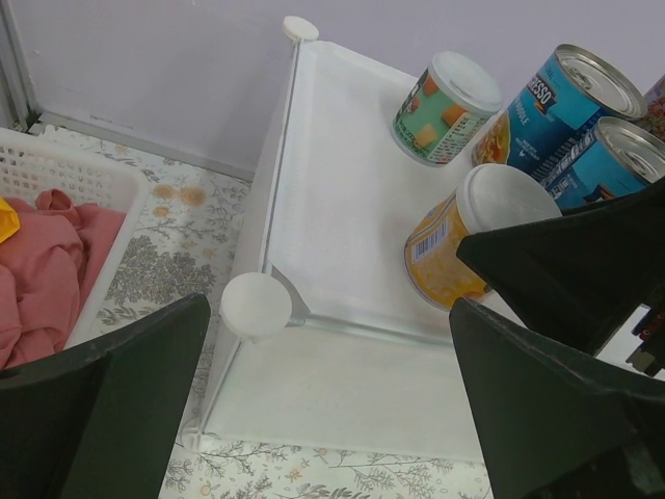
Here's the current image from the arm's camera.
Prompt: Checking alignment with the blue can at x=617, y=158: does the arm go left or right?
Response: I'm going with right.

Prompt: What forward distance along the gripper's axis separates the fingertips from the blue can at x=617, y=158?
Response: Roughly 11 cm.

